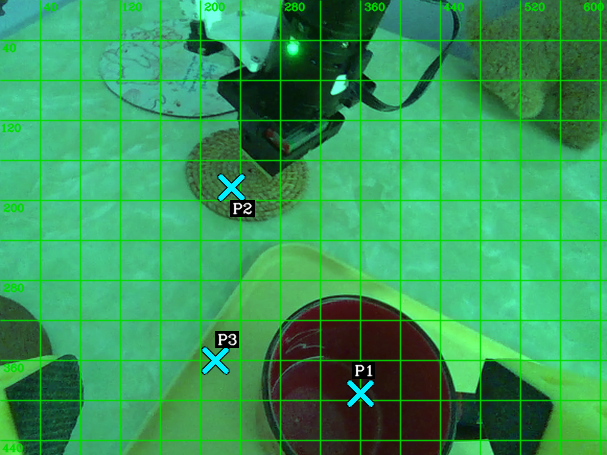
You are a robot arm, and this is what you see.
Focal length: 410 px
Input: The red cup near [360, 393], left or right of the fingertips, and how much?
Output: Lining my fingers up with the red cup near [360, 393] takes a sideways move of 5.2 centimeters to the right.
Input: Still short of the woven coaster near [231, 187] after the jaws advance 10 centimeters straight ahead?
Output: yes
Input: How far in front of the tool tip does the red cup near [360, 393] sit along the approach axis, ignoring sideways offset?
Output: The forward offset of the red cup near [360, 393] from the gripper's fingertips along the gripper's pointing direction is 10.5 centimeters.
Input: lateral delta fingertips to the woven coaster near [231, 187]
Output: The off-center distance of the woven coaster near [231, 187] from the gripper centerline is 4.0 centimeters to the left.
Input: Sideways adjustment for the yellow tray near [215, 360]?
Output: The TCP must translate sideways to align with the yellow tray near [215, 360], by 4.0 centimeters to the left.
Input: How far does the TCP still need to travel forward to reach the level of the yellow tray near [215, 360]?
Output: The forward offset of the yellow tray near [215, 360] from the gripper's fingertips along the gripper's pointing direction is 11.9 centimeters.
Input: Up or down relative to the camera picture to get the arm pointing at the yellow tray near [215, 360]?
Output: Pointing the TCP at the yellow tray near [215, 360] means moving it in the image down.
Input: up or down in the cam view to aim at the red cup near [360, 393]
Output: As shown by the wrist cam, the gripper reaches the red cup near [360, 393] in aim by moving down.
